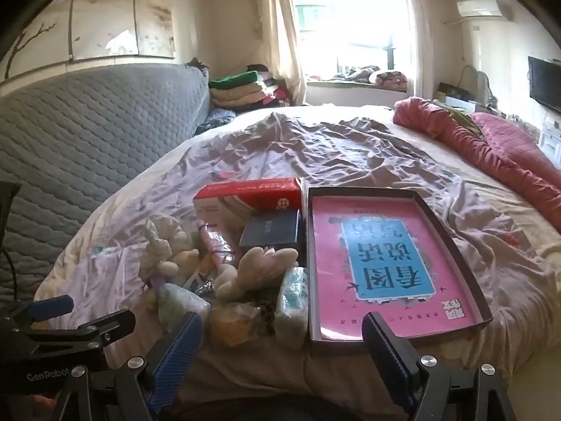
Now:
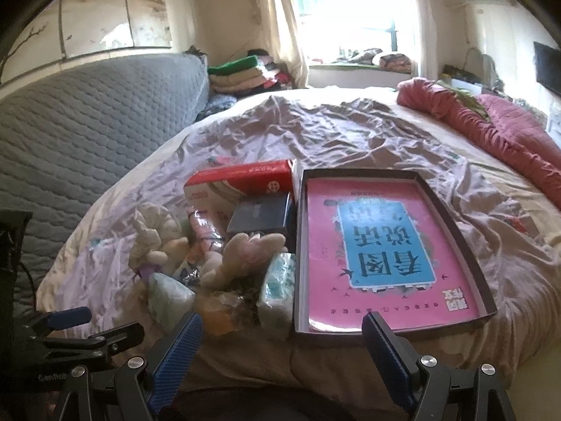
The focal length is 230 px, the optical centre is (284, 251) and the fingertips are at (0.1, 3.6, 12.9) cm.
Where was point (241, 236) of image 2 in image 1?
[257, 250]
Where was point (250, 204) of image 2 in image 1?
[261, 219]
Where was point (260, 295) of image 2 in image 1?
[278, 306]
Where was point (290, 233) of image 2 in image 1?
[301, 248]
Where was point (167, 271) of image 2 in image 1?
[178, 282]
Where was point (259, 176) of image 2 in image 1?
[269, 193]
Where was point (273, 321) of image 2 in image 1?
[291, 331]
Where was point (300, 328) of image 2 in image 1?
[314, 336]
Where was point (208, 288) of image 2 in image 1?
[224, 299]
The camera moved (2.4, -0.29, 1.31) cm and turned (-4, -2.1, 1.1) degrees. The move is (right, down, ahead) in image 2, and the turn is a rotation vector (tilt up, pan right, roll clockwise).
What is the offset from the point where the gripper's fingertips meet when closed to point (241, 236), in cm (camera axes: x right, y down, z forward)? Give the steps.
Match in image 1: (257, 250)
Lens distortion: small
Without the rotation = (257, 250) rotated by (4, 2.1, -1.1) degrees = (265, 234)
Disparity in x = 265 - 241 = 24 px
Pixels from centre = 265 - 284 = -19 px
Depth = (focal length * move right - pixels from centre * move ahead) / disparity = (230 * 2.4 - (-19) * 1.31) / 24 = (552 - (-24.89)) / 24 = 576.89 / 24 = 24.0 cm
Right of the camera = (x - centre x) * depth / focal length = (241 - 284) * 24.0 / 230 = -4.5 cm
Down from the camera = (y - centre y) * depth / focal length = (236 - 251) * 24.0 / 230 = -1.6 cm
From the fingertips = (right, down, depth) - fingertips = (-4.5, -1.6, 24.0) - (0.1, 3.6, 12.9) = (-4.6, -5.2, 11.1) cm
Is that point where the fingertips would close? no
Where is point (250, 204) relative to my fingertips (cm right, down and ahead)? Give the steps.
Match in image 1: (261, 219)
Lens distortion: too large to triangulate
Depth by eye ~ 30.3 cm
Right of the camera ~ -4.6 cm
Down from the camera ~ -6.4 cm
From the fingertips = (right, down, depth) - fingertips = (-4.6, -6.4, 30.3) - (0.1, 3.6, 12.9) = (-4.7, -10.0, 17.4) cm
Is that point where the fingertips would close? no
